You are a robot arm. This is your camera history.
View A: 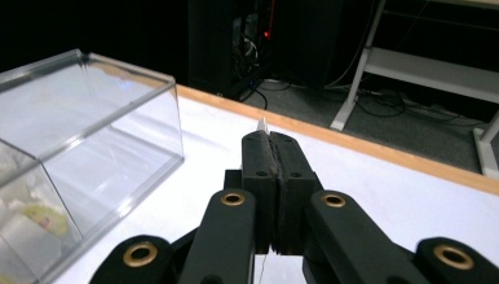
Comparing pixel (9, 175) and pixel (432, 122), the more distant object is pixel (432, 122).
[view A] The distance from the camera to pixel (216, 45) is 1.49 m.
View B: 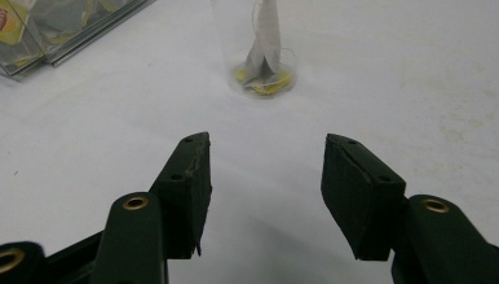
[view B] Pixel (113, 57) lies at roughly 0.23 m from the camera.
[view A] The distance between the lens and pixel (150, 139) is 0.29 m.
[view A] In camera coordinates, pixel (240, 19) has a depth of 1.69 m.
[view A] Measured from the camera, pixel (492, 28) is 1.39 m away.
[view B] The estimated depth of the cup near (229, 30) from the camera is 0.16 m.
